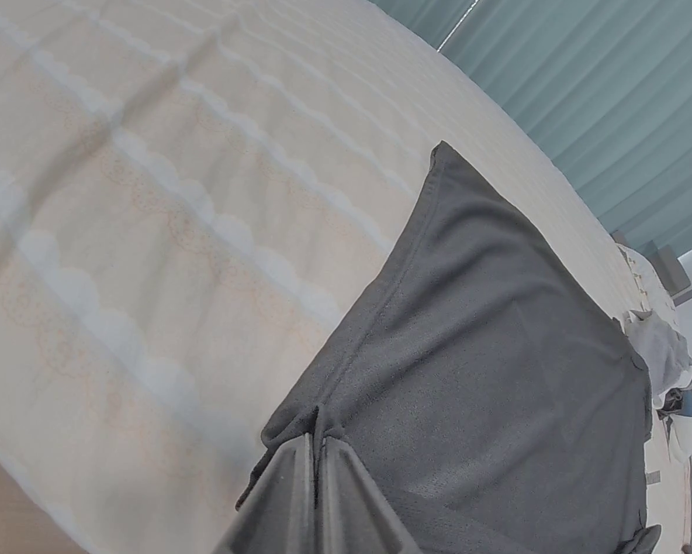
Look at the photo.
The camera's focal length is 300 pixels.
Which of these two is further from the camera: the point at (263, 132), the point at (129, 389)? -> The point at (263, 132)
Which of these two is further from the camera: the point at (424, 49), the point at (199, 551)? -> The point at (424, 49)
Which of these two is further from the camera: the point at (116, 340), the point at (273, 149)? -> The point at (273, 149)
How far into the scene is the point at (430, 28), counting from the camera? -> Approx. 122.4cm
